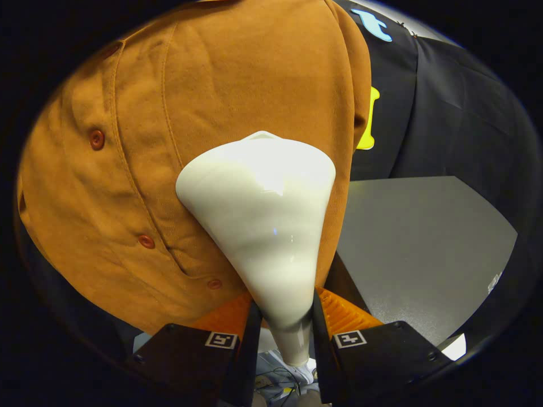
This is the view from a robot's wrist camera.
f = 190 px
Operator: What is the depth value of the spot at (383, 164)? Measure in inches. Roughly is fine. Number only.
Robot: 32
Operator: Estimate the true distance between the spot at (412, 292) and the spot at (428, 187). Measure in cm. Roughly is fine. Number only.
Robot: 31
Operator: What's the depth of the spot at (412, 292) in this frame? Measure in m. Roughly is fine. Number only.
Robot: 0.12
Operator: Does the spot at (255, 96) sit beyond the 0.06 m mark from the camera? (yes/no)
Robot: Yes
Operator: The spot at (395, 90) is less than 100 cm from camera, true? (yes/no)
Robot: Yes
